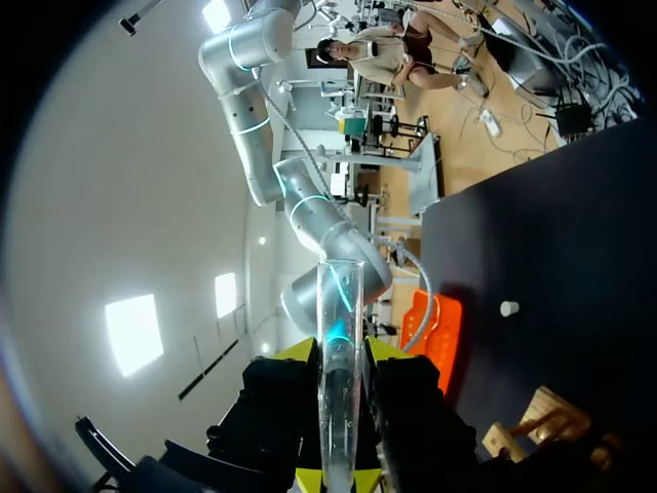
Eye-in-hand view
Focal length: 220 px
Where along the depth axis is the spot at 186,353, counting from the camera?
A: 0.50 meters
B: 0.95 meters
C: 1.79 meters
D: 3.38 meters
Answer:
C
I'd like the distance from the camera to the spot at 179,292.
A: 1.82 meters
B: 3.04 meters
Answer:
A
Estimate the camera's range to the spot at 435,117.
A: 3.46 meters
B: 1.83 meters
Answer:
B
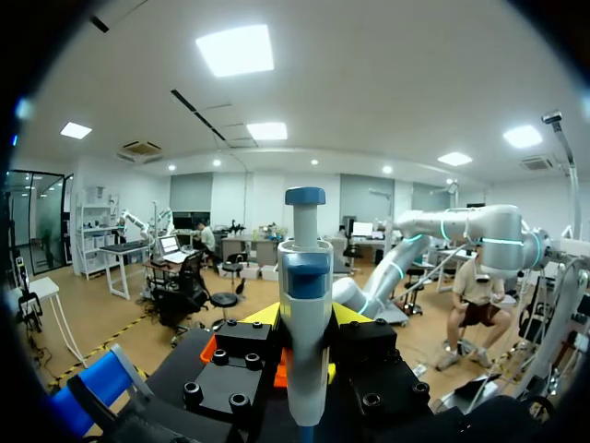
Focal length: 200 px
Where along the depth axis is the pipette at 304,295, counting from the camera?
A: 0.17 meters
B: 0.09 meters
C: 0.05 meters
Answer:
B
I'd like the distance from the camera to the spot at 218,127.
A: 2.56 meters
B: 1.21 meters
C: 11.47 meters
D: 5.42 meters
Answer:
A
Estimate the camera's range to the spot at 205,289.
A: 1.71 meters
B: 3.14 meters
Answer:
A
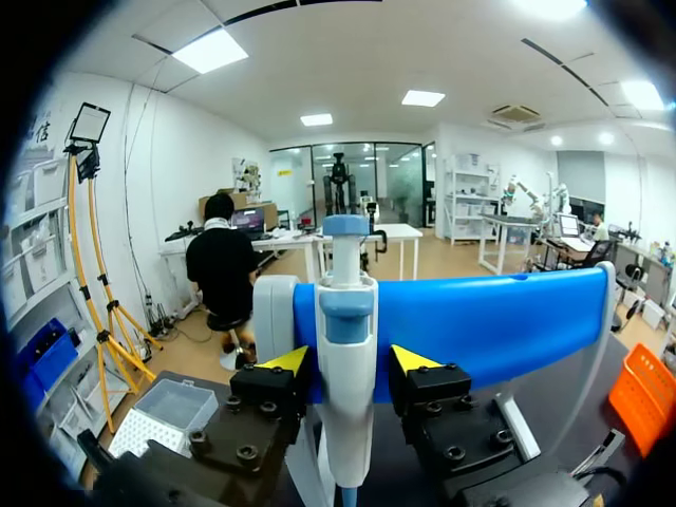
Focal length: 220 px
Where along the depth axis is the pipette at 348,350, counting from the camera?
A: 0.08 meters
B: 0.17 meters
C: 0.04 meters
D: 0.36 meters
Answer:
A
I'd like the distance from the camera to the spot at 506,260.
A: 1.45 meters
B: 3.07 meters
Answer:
B
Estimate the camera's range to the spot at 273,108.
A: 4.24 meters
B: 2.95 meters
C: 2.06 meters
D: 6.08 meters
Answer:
B
